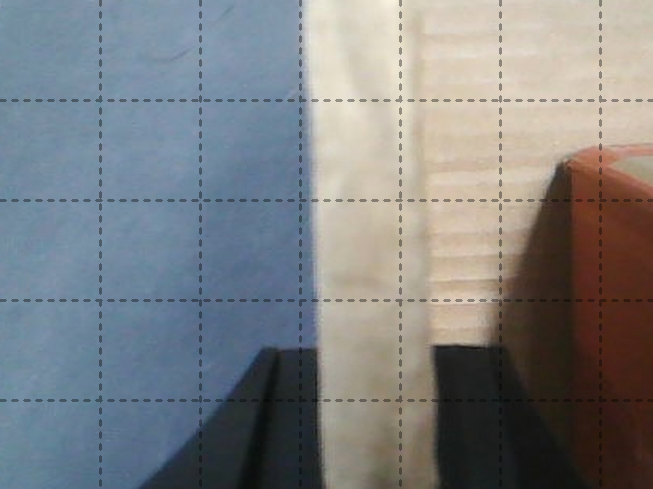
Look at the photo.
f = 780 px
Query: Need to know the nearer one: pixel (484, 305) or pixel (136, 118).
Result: Pixel (484, 305).
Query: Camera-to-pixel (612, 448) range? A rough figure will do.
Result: 20 centimetres.
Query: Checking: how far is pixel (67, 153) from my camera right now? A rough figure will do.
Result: 63 centimetres.
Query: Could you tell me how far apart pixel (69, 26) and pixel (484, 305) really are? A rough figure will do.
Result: 61 centimetres.
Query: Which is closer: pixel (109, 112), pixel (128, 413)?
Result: Pixel (128, 413).
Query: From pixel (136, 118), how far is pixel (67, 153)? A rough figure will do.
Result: 6 centimetres.
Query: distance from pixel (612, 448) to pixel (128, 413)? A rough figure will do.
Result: 36 centimetres.
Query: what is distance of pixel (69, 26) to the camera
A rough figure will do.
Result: 72 centimetres.
